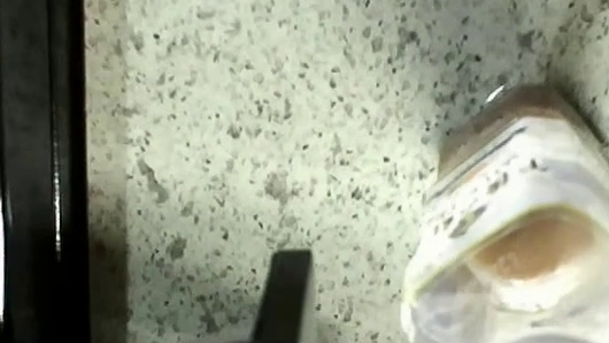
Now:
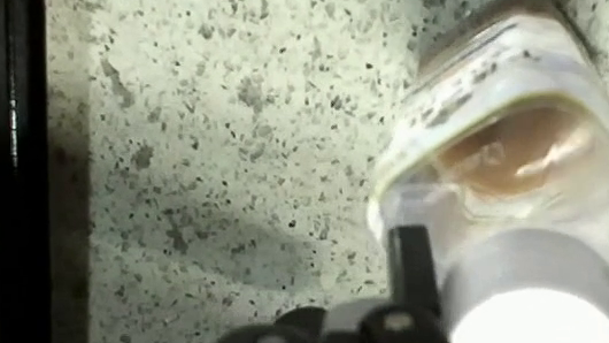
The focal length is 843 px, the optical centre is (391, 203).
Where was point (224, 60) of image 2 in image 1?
[251, 157]
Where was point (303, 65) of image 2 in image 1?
[325, 160]
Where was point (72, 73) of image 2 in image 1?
[111, 172]
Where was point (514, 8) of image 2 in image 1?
[521, 106]
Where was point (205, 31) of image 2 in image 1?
[233, 131]
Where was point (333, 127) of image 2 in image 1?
[354, 216]
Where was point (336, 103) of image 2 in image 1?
[356, 193]
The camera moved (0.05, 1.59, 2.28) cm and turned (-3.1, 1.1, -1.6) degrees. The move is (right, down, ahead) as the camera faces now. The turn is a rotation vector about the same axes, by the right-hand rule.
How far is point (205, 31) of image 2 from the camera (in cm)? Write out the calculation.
Same point in image 1: (233, 131)
Lens distortion: small
Corrected for the turn = (233, 131) rotated by (3.1, -1.1, 1.6) degrees = (218, 80)
Parallax in y = 80 − 31 = 49 px
Pixels from centre = 80 − 203 = -123 px
Depth = (focal length × move down − pixels from centre × move ahead) / parallax = (843 × 1.59 − (-123) × 2.28) / 49 = (1340.37 − (-280.44)) / 49 = 1620.81 / 49 = 33.1 cm
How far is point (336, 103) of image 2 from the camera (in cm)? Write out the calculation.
Same point in image 1: (356, 193)
Lens distortion: small
Corrected for the turn = (356, 193) rotated by (3.1, -1.1, 1.6) degrees = (341, 146)
Parallax in y = 146 − 103 = 43 px
Pixels from centre = 146 − 203 = -57 px
Depth = (focal length × move down − pixels from centre × move ahead) / parallax = (843 × 1.59 − (-57) × 2.28) / 43 = (1340.37 − (-129.96)) / 43 = 1470.33 / 43 = 34.2 cm
